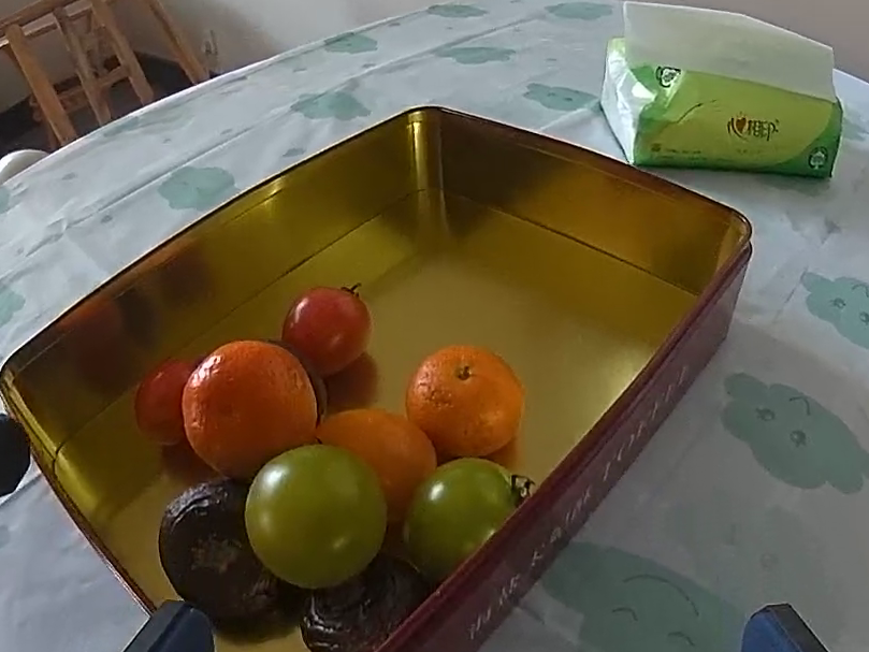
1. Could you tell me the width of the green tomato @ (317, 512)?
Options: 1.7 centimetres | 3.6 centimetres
3.6 centimetres
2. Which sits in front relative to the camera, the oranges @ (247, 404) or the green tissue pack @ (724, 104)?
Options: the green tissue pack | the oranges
the oranges
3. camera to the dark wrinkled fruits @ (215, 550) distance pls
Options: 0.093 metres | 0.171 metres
0.171 metres
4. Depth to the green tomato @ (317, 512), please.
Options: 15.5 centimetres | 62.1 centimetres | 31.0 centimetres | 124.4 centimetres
15.5 centimetres
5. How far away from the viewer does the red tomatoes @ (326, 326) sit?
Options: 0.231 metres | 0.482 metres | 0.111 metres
0.231 metres
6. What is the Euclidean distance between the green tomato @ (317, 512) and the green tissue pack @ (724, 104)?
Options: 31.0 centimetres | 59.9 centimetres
31.0 centimetres
